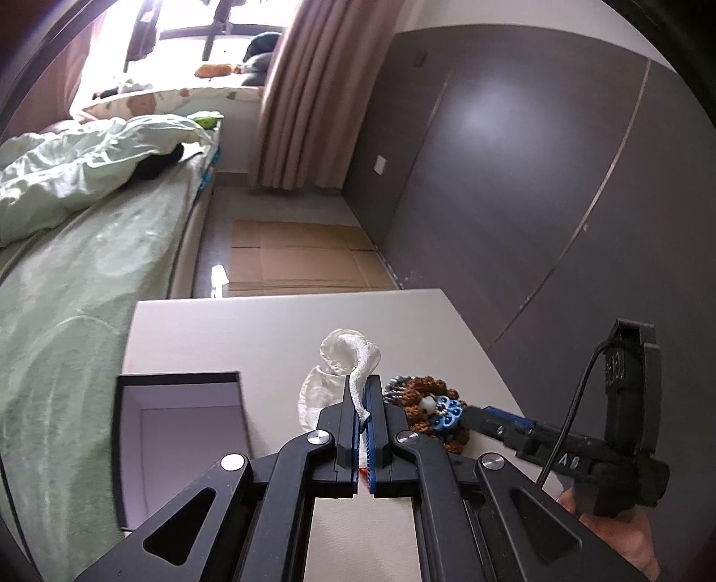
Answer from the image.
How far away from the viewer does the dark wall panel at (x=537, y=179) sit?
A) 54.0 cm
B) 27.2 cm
A) 54.0 cm
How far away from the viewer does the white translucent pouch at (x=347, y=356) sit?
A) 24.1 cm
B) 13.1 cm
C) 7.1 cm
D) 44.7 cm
B) 13.1 cm
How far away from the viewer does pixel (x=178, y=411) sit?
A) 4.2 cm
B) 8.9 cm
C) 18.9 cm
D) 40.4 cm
C) 18.9 cm
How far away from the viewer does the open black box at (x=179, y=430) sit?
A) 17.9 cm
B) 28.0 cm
A) 17.9 cm
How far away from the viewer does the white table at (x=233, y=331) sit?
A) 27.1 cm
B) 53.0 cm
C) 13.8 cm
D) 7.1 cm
A) 27.1 cm
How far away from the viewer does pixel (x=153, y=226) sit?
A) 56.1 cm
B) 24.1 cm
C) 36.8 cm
C) 36.8 cm
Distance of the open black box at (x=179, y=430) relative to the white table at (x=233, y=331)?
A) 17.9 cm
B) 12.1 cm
B) 12.1 cm
